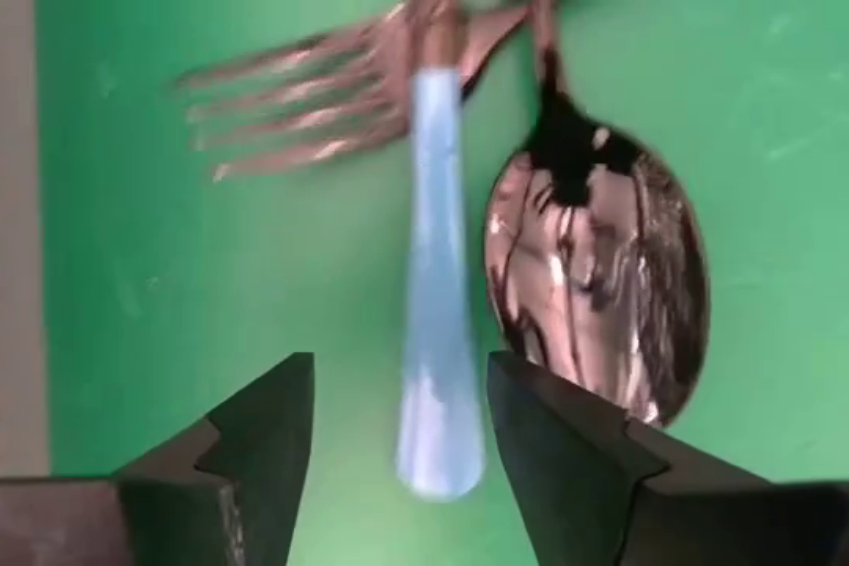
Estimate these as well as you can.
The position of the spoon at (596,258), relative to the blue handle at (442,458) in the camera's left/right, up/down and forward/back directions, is 2.7 cm to the right, 4.7 cm up and 2.2 cm back.
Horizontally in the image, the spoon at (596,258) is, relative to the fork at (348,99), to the right.
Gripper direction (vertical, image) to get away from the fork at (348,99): down.
